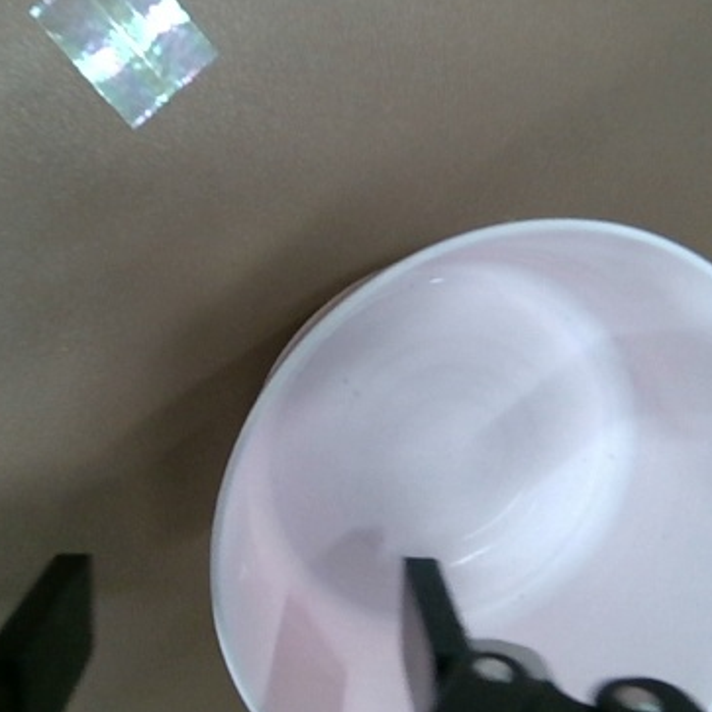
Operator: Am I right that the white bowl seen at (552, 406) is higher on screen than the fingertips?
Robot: yes
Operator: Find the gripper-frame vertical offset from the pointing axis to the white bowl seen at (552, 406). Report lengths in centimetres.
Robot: up: 3.5cm
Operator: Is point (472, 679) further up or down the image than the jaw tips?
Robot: down
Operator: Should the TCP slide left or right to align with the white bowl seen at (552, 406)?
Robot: right
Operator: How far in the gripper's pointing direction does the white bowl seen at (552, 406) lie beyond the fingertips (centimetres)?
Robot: 2.5cm
